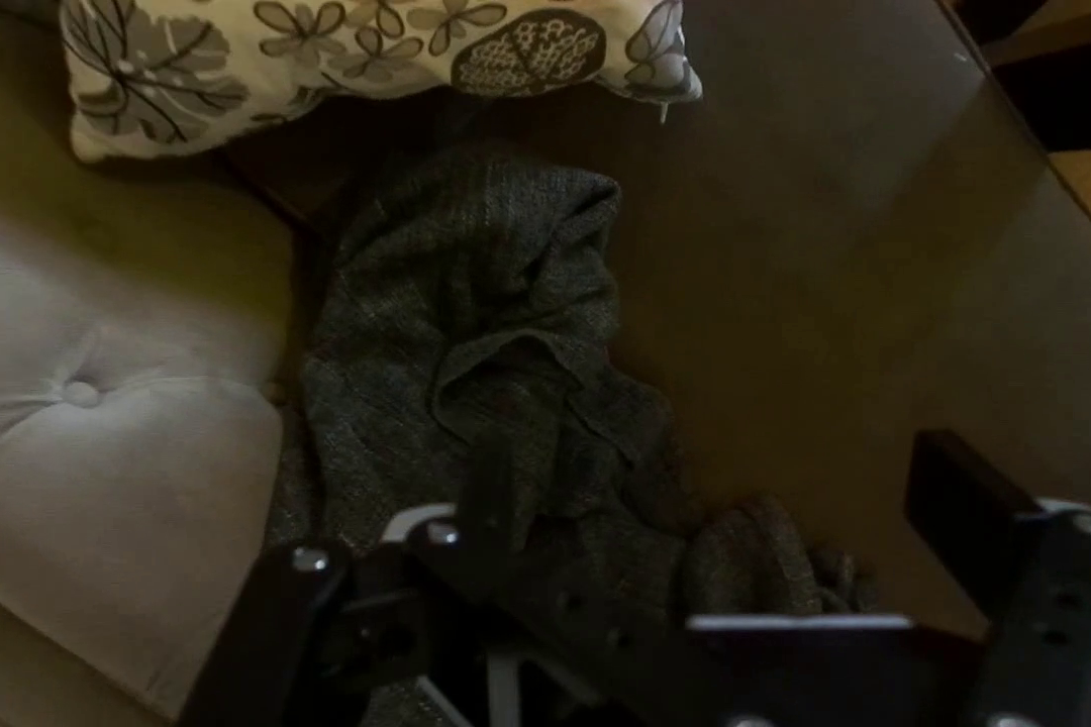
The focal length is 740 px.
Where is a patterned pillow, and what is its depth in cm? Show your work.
Location: (381, 62)
Endpoints: (69, 82), (702, 82)
Span in pixels = 702 - 69 = 633 px
Real span ~ 43.0 cm
Distance = focal length * real span / span in pixels = 740 * 43.0 / 633 = 50.3 cm
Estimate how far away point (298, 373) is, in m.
0.582
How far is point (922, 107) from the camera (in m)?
0.638
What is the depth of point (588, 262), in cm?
59.0
